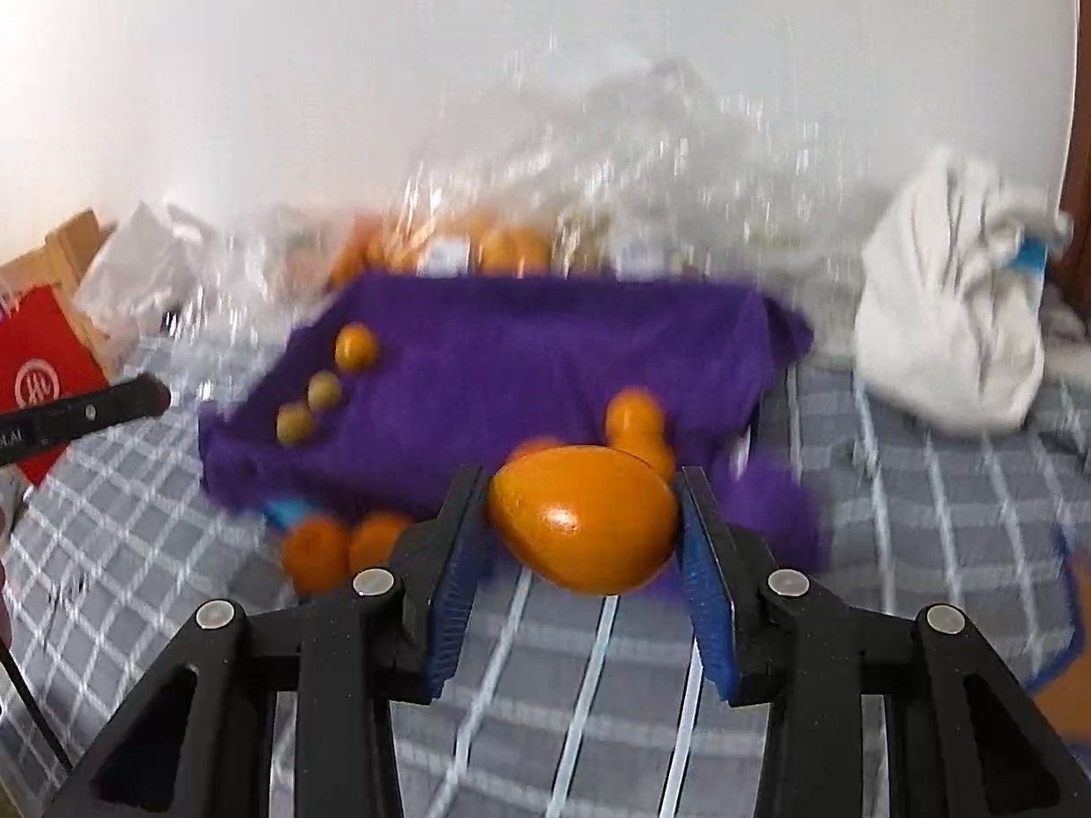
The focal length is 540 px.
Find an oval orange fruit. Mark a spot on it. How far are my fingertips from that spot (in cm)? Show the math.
Where the fingertips would meet: at (585, 490), depth ≈ 12.9 cm
Oval orange fruit: at (587, 519), depth ≈ 9.7 cm
Forward = object depth - fingertip depth = 9.7 - 12.9 = -3.2 cm
Right of the fingertips ≈ 0.0 cm
Down from the fingertips ≈ -0.3 cm
Total distance = sqrt(forward^2 + right^2 + down^2) = sqrt((-3.2)^2 + 0.0^2 + (-0.3)^2) = 3.2 cm
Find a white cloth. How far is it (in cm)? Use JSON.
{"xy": [947, 333], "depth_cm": 24.5}
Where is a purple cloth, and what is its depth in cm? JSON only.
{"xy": [484, 365], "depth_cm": 37.3}
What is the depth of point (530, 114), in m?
0.462
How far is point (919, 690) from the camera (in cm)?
5.2
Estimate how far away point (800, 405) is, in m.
0.305
